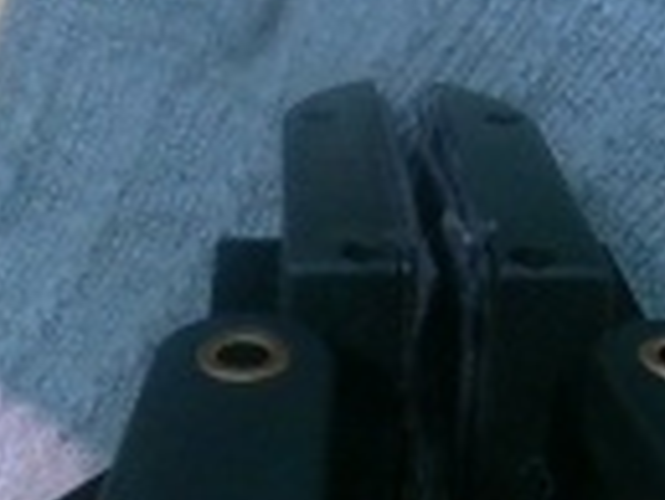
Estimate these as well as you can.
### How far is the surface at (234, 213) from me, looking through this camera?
Around 11.3cm

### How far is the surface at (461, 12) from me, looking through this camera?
Around 11.7cm

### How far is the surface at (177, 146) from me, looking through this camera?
Around 11.8cm

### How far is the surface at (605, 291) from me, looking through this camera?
Around 7.7cm

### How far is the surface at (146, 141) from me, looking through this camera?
Around 12.0cm

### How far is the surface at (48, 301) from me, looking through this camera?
Around 11.7cm

